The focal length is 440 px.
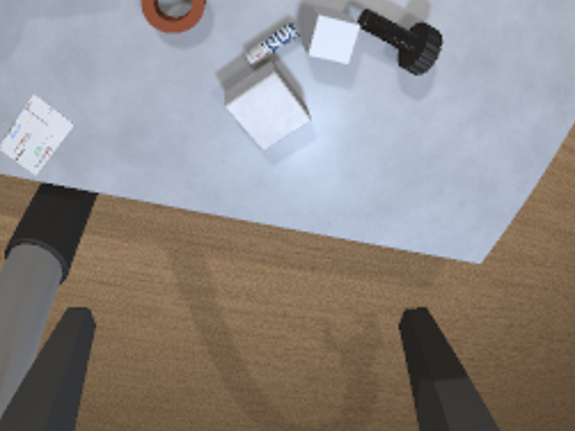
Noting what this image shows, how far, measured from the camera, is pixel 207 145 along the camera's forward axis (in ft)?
1.415

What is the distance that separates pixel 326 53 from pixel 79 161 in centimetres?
27.7

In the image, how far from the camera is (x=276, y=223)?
0.505m

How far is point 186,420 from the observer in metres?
2.192

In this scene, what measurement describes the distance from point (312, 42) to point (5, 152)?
341 mm

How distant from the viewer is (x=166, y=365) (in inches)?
71.26

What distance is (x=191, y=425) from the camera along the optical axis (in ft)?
7.334

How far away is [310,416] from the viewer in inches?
88.99

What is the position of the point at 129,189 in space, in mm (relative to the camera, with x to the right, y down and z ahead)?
(-172, -29, 453)

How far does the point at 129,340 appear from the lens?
5.486 ft

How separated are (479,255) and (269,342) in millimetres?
1307

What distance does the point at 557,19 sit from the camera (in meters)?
0.371

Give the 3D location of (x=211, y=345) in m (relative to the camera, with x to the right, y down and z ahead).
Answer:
(-0.307, 0.536, 1.730)

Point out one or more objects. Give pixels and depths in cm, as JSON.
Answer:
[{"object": "card", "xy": [35, 134], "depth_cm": 39.5}, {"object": "bolt", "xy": [413, 44], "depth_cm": 35.3}, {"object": "battery", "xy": [271, 44], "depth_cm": 35.9}, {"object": "block", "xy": [266, 106], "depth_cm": 37.4}]
